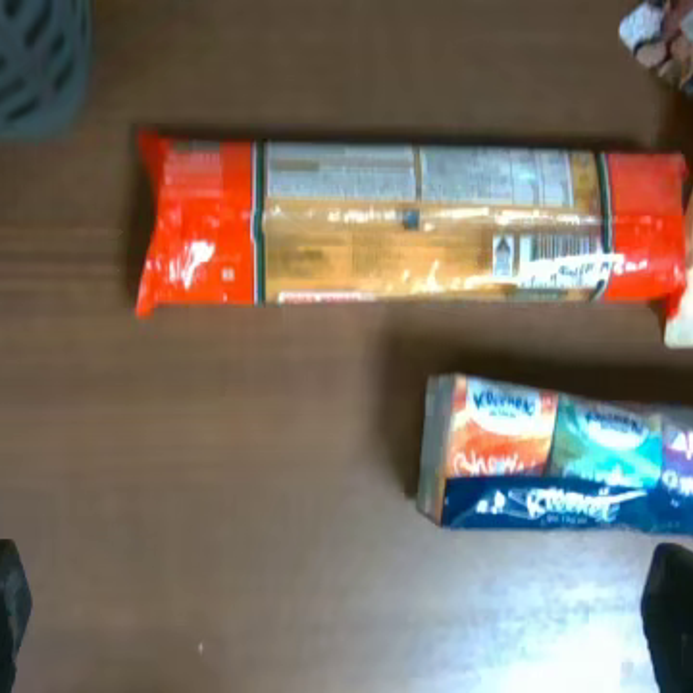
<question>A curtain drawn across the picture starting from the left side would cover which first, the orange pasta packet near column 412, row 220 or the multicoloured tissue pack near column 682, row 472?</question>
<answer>The orange pasta packet.</answer>
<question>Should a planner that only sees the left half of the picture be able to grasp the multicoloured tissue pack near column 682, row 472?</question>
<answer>No.</answer>
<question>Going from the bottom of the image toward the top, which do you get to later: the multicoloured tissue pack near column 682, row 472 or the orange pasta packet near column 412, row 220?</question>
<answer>The orange pasta packet.</answer>
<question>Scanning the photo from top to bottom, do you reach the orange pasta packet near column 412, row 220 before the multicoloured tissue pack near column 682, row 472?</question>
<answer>Yes.</answer>
